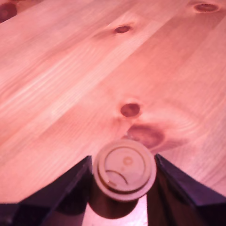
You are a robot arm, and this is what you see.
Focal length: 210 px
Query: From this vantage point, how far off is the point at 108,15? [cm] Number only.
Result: 25
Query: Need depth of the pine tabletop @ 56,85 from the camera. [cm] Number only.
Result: 18
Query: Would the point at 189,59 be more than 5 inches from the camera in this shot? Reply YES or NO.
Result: YES
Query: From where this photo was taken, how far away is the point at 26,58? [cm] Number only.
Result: 20
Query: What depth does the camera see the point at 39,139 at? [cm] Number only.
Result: 15
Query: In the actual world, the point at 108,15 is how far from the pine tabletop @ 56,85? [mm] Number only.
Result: 117
